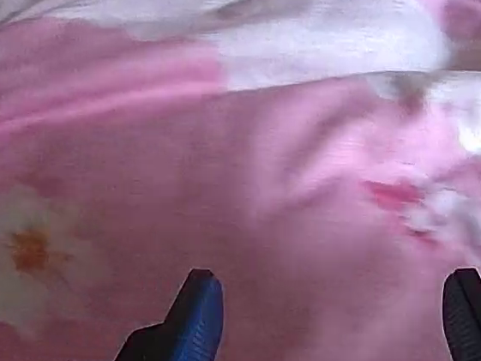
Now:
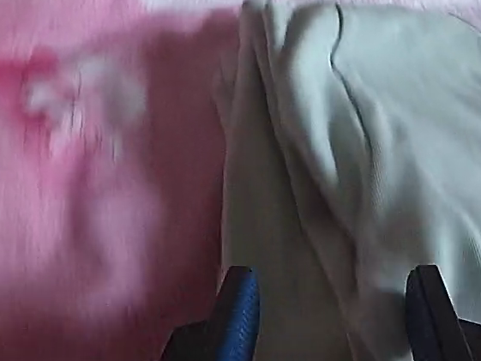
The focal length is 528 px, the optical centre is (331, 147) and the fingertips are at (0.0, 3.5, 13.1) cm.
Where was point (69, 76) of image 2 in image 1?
[431, 203]
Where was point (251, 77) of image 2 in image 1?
out of view
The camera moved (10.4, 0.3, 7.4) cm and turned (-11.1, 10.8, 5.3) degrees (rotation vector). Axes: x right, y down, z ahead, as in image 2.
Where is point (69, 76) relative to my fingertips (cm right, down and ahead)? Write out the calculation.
Match in image 1: (431, 203)
Lens distortion: too large to triangulate
Depth by eye ≈ 18.6 cm
Right of the camera ≈ -10.2 cm
Down from the camera ≈ -2.8 cm
Offset = (right, down, depth) − fingertips = (-10.2, -2.8, 18.6) − (0.0, 3.5, 13.1) = (-10.2, -6.3, 5.5) cm
Would closing now pinch that exact spot? no
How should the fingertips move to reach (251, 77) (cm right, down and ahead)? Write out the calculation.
Match in image 1: out of view, so can't triangulate
Depth by eye ≈ 18.8 cm
Right of the camera = (x − centre x) × depth / focal length = (251 − 331) × 18.8 / 528 = -2.8 cm
Down from the camera = (y − centre y) × depth / focal length = (77 − 147) × 18.8 / 528 = -2.5 cm
Offset = (right, down, depth) − fingertips = (-2.8, -2.5, 18.8) − (0.0, 3.5, 13.1) = (-2.8, -6.0, 5.7) cm
Would closing now pinch that exact spot? no
